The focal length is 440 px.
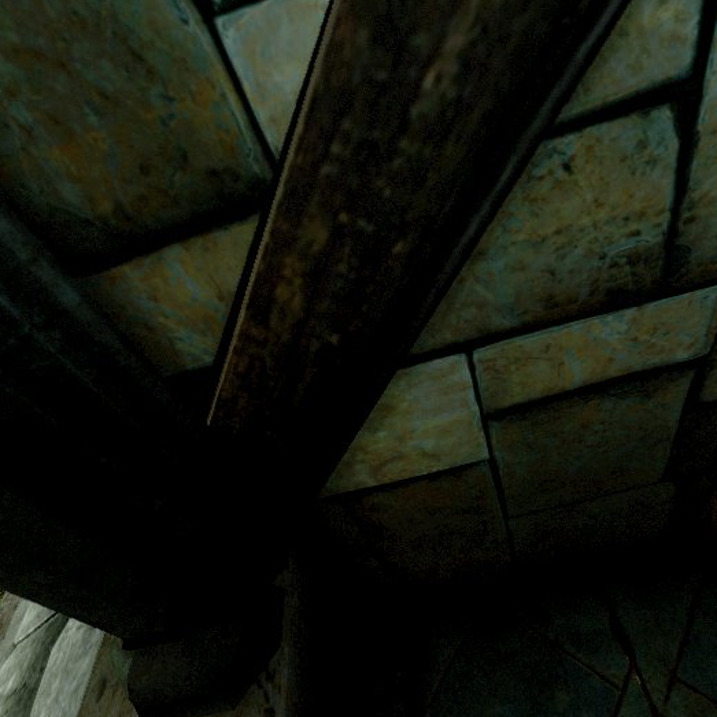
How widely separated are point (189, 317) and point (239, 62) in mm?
408

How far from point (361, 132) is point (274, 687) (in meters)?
1.19

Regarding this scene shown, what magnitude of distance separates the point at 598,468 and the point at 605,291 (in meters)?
0.68

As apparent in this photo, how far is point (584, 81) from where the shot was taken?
1.93 ft

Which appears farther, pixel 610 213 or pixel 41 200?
pixel 610 213

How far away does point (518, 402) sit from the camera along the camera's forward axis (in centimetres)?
105

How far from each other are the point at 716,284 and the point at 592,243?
316 mm

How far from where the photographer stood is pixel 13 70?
20.7 inches

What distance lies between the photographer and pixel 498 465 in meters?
1.24

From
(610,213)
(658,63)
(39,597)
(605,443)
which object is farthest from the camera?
(605,443)

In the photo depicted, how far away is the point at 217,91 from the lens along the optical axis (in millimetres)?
546

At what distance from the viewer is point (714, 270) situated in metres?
0.82

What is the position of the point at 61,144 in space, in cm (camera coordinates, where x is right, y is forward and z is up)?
(-38, 58, 28)

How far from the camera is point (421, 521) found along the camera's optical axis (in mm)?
1429

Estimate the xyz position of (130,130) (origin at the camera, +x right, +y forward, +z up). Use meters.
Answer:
(-0.29, 0.57, 0.29)

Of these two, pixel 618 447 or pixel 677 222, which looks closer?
pixel 677 222

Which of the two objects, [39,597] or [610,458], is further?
[610,458]

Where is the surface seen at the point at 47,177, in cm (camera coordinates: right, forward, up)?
(-42, 61, 24)

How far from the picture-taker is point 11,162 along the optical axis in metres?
0.60

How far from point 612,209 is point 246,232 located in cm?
61

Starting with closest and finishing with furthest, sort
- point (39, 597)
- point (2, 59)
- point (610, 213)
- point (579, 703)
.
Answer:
1. point (2, 59)
2. point (610, 213)
3. point (39, 597)
4. point (579, 703)

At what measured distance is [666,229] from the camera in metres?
0.75

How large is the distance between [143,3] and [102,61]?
3.3 inches
